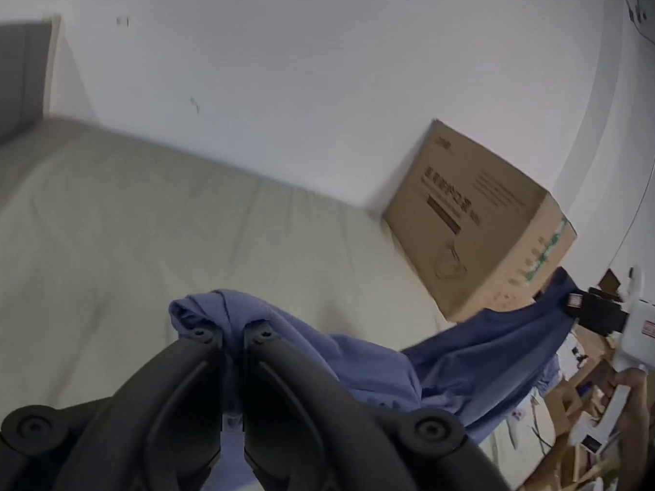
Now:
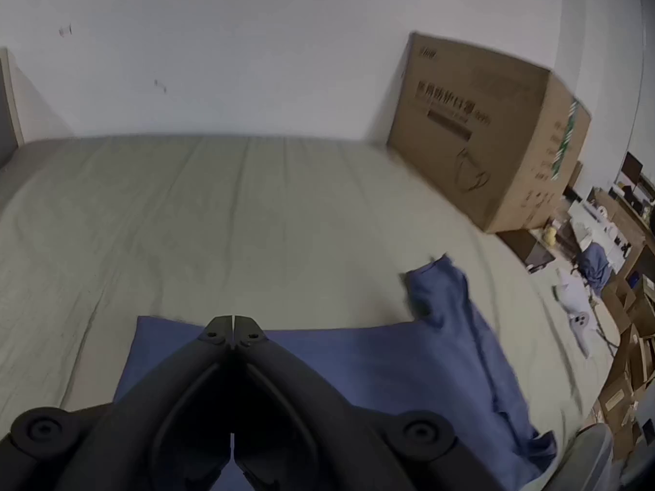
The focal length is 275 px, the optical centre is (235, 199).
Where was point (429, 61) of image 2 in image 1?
[442, 151]
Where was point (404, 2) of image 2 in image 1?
[437, 91]
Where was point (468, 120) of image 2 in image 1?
[461, 216]
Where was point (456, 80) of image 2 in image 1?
[461, 177]
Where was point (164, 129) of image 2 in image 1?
[186, 145]
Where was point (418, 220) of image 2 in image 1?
[392, 295]
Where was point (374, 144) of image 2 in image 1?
[371, 213]
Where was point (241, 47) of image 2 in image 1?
[280, 93]
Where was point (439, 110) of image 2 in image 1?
[438, 199]
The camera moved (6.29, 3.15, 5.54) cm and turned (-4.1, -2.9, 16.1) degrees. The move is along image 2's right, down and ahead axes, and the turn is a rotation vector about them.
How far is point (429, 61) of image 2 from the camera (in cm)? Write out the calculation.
Match in image 1: (442, 151)
Lens distortion: too large to triangulate
Depth ≈ 75.2 cm
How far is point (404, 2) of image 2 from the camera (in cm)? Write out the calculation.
Match in image 1: (437, 91)
Lens distortion: too large to triangulate
Depth ≈ 73.4 cm
